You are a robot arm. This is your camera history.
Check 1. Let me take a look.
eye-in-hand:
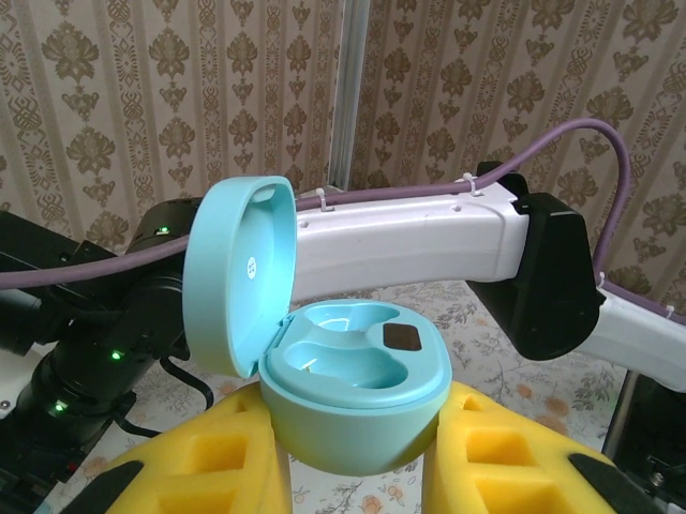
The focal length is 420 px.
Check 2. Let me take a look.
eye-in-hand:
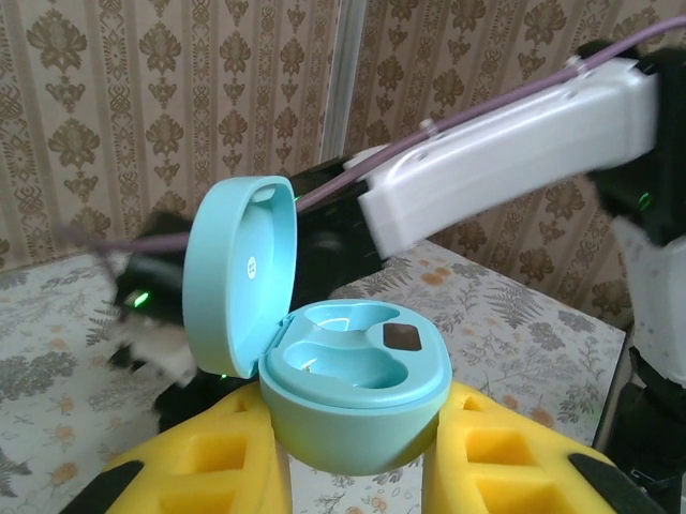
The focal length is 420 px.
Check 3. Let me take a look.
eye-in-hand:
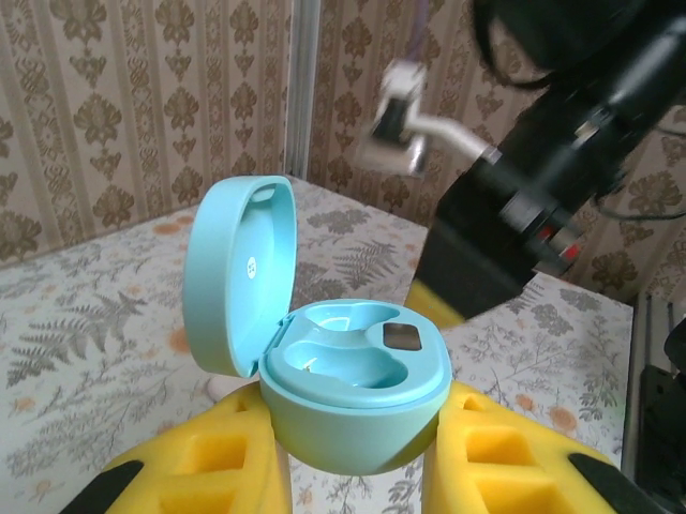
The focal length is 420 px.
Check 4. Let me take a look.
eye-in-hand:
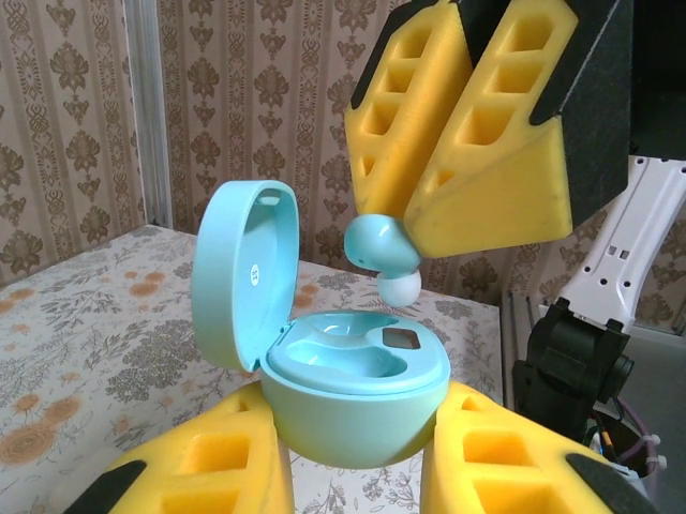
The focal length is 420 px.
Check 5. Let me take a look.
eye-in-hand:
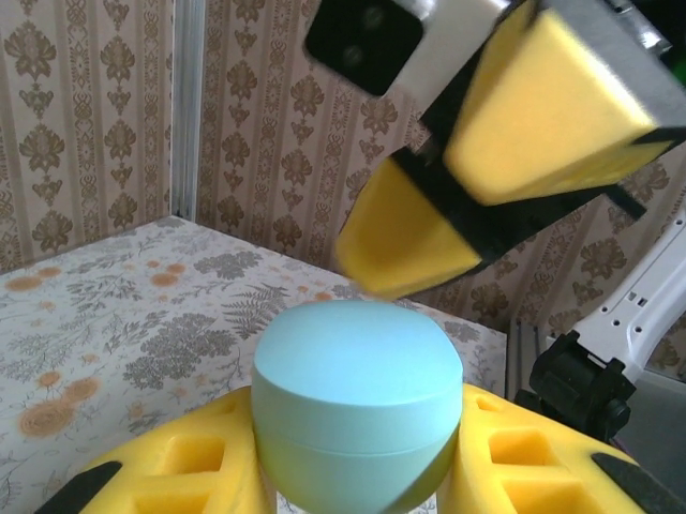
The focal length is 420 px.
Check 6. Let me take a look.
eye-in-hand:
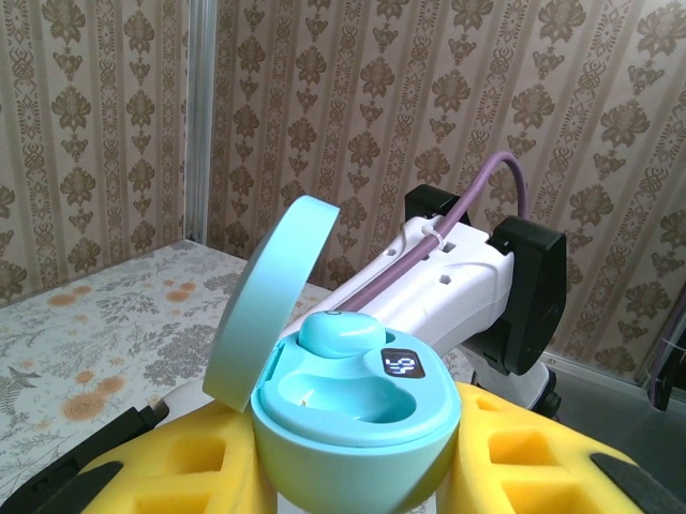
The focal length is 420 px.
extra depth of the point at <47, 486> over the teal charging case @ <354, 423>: 8 cm
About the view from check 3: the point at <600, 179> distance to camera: 21 cm
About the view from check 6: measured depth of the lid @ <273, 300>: 6 cm
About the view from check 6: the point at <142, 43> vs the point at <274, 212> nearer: The point at <142, 43>
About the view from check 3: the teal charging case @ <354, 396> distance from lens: 7 cm
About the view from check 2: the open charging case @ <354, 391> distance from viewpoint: 7 cm
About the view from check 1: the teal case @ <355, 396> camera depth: 7 cm
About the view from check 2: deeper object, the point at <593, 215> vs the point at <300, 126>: The point at <300, 126>
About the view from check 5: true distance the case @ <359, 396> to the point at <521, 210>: 13 cm
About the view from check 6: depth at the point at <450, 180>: 79 cm
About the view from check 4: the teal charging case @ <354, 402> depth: 7 cm
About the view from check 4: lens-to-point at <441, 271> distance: 78 cm
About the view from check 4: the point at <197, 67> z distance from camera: 77 cm
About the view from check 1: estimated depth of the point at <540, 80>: 73 cm
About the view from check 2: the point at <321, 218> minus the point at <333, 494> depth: -14 cm
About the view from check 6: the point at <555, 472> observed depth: 6 cm
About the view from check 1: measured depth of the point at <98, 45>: 58 cm
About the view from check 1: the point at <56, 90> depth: 56 cm
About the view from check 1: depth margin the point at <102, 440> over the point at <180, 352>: 15 cm
